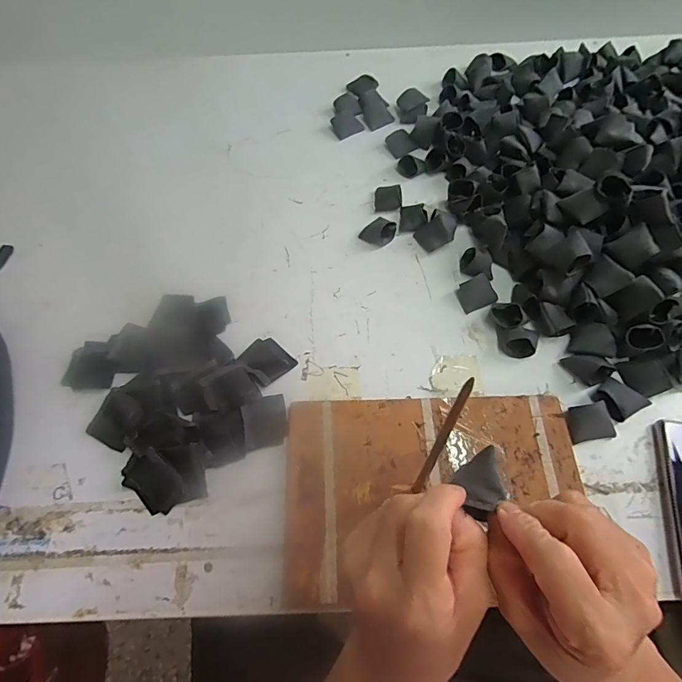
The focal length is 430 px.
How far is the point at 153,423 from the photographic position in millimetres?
426

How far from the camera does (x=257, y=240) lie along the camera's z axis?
564 mm

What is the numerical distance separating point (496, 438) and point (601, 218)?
28.6cm

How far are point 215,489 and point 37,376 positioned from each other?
0.238m

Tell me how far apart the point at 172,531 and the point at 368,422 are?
209 millimetres

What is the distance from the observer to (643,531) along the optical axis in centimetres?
38.4

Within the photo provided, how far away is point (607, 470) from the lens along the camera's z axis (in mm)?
412

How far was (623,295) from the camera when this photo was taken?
1.483 feet

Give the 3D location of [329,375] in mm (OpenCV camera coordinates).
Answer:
(-13, 37, 467)

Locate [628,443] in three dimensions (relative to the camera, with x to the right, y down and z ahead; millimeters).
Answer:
(286, 102, 424)

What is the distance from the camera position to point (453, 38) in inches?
35.30

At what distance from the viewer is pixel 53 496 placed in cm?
41.2

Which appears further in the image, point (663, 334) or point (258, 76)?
point (258, 76)

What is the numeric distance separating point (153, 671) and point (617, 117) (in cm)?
136.6

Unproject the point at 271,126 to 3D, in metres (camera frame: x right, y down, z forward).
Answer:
(-0.110, -0.340, 0.674)

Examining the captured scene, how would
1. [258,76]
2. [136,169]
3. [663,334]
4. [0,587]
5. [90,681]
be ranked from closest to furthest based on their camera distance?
[0,587] → [663,334] → [136,169] → [258,76] → [90,681]

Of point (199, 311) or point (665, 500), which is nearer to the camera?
point (665, 500)

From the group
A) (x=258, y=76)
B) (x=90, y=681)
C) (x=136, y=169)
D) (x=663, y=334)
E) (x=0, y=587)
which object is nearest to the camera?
(x=0, y=587)

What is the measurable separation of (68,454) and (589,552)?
454mm

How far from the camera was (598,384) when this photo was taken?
0.440 m

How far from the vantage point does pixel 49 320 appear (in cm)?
50.3

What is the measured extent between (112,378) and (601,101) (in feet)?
2.523
